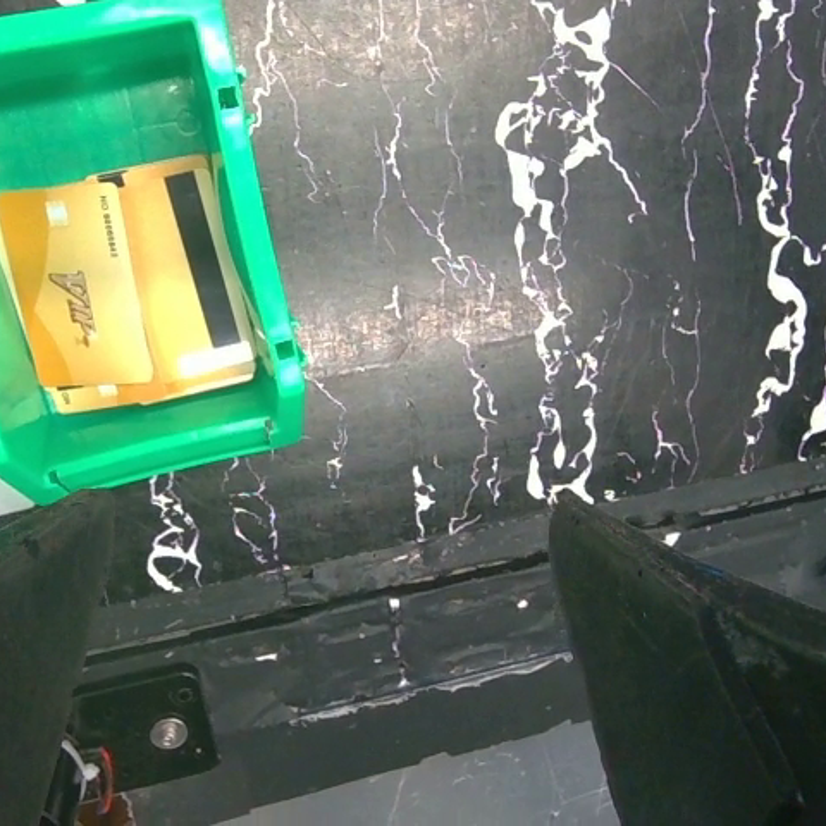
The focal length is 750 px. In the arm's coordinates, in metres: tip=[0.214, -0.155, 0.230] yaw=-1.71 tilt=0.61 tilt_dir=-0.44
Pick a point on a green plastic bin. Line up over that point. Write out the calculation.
Green plastic bin: at (35, 98)
Spot straight below the gripper: (251, 345)
Offset right in the image ~ -0.081 m
Offset up in the image ~ 0.096 m
Image right, in the arm's axes = (cos(yaw), sin(yaw)) = (cos(-1.71), sin(-1.71)) = (-0.139, -0.990)
Image up, in the arm's axes = (-sin(yaw), cos(yaw)) = (0.990, -0.139)
Move = offset right * image right + offset up * image up = -0.081 * (-0.139, -0.990) + 0.096 * (0.990, -0.139) = (0.106, 0.067) m
New position = tip + move = (0.214, -0.155) + (0.106, 0.067) = (0.320, -0.088) m
Length of the move = sqrt(0.106**2 + 0.067**2) = 0.125 m
Lined up before moving (within 0.02 m)? 0.125 >= 0.02, so no
